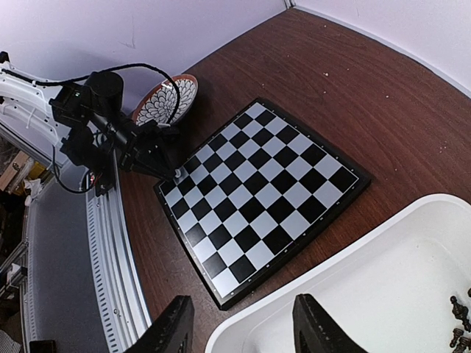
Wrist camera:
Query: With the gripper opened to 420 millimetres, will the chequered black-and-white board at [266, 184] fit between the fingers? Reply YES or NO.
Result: YES
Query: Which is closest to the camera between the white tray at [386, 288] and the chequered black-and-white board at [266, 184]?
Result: The closer one is the white tray.
